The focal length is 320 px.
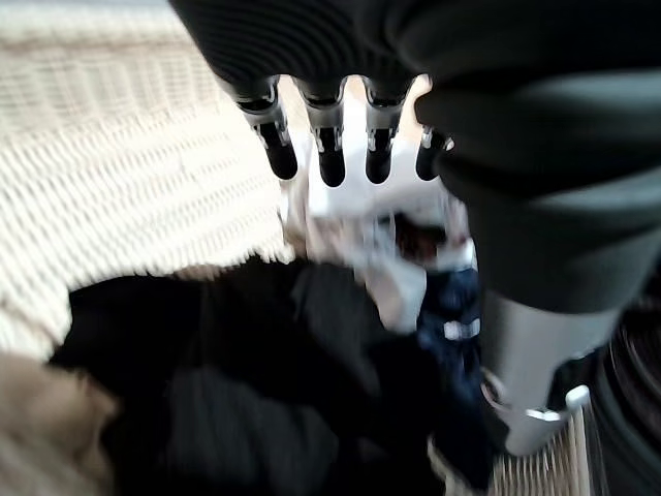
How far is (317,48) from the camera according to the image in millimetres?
71

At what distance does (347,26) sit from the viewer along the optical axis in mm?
64

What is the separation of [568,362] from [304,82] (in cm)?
10.3

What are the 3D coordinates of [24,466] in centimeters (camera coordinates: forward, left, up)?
(13.7, 13.6, -8.7)

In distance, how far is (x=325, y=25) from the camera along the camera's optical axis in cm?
6.5

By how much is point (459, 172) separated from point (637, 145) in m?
0.026

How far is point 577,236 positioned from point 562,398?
0.207 ft

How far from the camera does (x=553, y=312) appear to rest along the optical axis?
0.068m

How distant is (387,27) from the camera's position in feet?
0.189

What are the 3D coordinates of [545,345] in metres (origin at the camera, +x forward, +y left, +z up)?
(0.077, -0.050, -0.019)

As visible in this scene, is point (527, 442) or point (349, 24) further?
point (527, 442)

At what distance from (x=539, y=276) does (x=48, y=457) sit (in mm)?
211

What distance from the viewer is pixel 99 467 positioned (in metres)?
0.163

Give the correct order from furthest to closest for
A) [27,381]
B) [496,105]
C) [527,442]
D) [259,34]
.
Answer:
[27,381] → [527,442] → [259,34] → [496,105]

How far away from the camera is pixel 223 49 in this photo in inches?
2.93

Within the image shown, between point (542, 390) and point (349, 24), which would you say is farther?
point (542, 390)

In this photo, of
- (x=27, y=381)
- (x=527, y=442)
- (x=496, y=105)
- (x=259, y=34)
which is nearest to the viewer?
(x=496, y=105)

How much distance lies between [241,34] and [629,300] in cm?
9.6

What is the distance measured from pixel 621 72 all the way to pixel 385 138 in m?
0.128

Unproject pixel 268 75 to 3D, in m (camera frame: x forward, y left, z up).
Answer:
(0.087, 0.019, 0.051)

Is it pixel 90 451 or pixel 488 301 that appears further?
pixel 90 451

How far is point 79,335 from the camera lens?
20.1 centimetres

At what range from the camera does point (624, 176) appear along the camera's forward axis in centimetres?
4.8
